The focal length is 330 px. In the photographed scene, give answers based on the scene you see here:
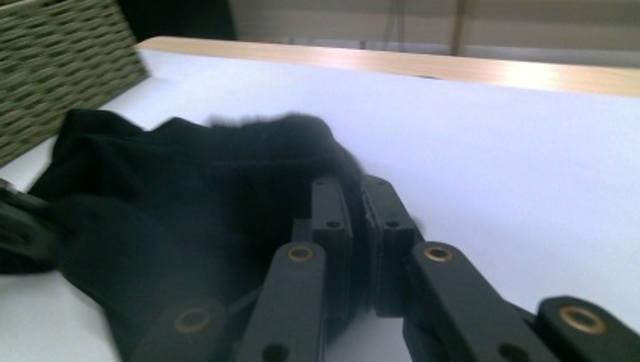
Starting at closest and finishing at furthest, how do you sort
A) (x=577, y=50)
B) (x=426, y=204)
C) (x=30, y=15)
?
(x=426, y=204) < (x=30, y=15) < (x=577, y=50)

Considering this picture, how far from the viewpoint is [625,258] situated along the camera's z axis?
183mm

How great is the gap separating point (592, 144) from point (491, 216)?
0.115m

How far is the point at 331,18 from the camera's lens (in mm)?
1461

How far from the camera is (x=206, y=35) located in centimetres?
126.7

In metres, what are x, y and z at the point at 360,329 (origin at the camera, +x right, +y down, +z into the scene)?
(0.022, 0.080, 0.175)

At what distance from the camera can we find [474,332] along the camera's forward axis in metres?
0.049

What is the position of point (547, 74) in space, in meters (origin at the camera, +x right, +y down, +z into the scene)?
(0.254, -0.118, 0.364)

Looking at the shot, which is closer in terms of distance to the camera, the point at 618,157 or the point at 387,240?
the point at 387,240

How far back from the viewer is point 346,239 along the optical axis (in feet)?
0.259

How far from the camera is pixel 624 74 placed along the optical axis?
1.128 ft

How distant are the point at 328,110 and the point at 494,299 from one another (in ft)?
0.945

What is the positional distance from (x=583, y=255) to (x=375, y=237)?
17.6 cm

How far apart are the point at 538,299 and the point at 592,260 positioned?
1.72 inches

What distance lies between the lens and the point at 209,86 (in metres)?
0.400

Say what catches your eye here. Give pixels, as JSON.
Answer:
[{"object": "cloth", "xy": [151, 196]}]

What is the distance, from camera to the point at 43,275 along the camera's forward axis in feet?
0.746

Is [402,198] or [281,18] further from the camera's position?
[281,18]
